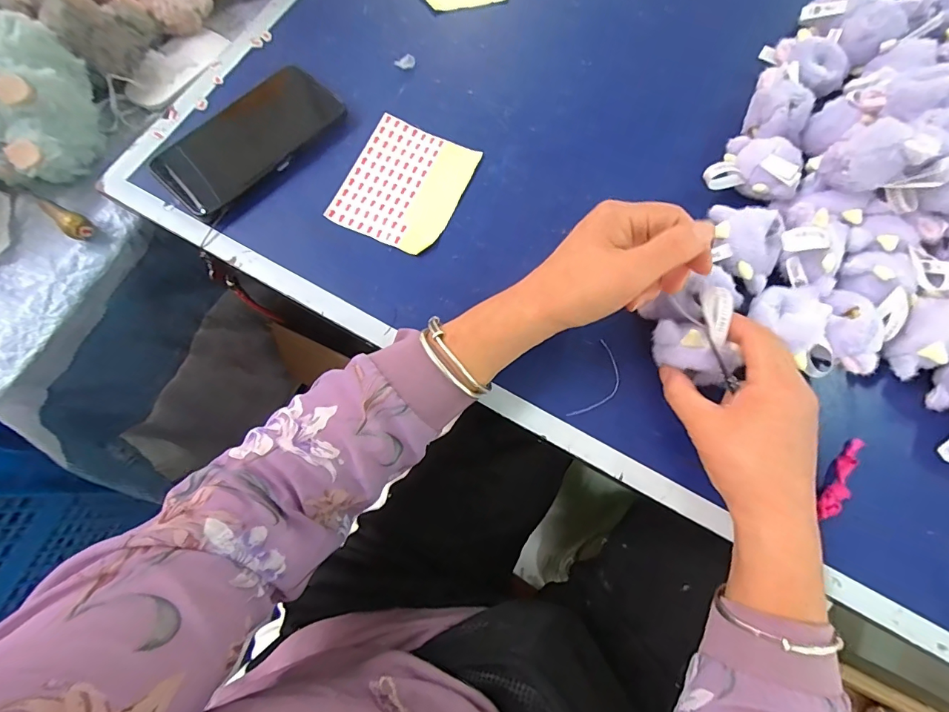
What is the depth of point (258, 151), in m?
0.39
